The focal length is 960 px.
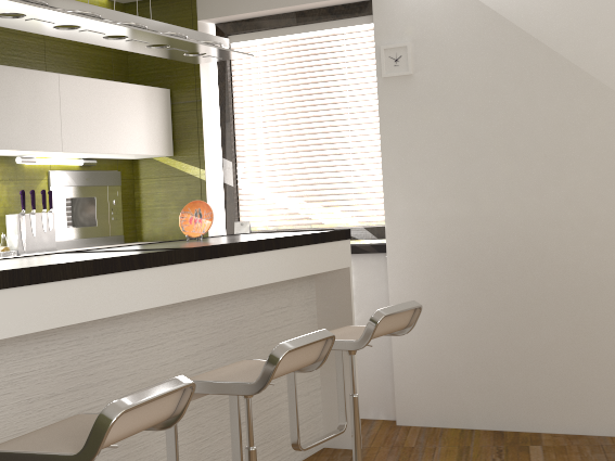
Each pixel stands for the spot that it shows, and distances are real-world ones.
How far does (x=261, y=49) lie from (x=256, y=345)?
7.66ft

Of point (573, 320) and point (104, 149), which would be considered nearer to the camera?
point (573, 320)

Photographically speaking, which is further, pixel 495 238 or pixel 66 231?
pixel 66 231

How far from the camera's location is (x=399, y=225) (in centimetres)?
542

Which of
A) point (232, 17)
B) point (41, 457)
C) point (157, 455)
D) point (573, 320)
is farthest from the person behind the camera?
point (232, 17)

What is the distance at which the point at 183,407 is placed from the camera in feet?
8.34

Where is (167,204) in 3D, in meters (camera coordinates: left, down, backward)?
(0.91, -0.17, -6.24)

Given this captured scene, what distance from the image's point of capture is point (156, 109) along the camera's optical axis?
238 inches

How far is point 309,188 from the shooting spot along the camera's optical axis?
19.7 ft

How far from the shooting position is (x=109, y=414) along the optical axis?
2184 millimetres

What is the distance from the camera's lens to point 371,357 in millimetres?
5663

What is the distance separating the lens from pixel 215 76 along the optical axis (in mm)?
6250

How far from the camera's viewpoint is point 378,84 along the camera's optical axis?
17.8 ft

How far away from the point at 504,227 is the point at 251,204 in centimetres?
177

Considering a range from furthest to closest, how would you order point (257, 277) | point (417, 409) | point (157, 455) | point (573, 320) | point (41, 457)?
point (417, 409), point (573, 320), point (257, 277), point (157, 455), point (41, 457)

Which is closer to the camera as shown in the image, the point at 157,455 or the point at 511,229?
the point at 157,455

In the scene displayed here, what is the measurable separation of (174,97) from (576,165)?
2.62 m

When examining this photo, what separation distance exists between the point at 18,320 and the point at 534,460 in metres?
2.74

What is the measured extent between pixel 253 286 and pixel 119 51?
278cm

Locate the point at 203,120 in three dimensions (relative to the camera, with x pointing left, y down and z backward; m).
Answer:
(0.66, -0.70, -6.10)

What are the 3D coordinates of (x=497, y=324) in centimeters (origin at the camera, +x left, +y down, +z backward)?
(-102, 51, -520)

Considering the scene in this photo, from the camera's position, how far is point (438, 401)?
537cm

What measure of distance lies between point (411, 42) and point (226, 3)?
133 centimetres
